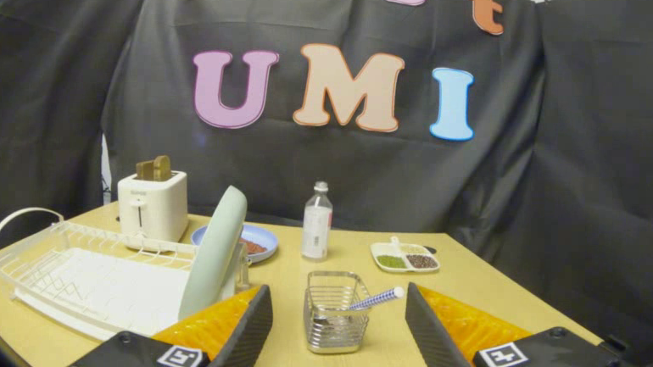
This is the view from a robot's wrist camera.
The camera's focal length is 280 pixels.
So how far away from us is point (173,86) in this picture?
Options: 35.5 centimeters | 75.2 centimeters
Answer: 75.2 centimeters
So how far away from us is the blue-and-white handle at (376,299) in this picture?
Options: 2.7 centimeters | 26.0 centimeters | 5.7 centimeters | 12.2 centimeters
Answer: 26.0 centimeters
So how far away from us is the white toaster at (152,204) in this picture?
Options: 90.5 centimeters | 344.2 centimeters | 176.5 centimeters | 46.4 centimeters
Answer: 46.4 centimeters
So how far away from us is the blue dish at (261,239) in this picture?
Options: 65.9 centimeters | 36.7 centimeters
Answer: 65.9 centimeters
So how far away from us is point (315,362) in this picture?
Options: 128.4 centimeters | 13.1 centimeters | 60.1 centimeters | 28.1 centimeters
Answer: 28.1 centimeters
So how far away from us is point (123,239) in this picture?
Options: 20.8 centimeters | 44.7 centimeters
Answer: 44.7 centimeters
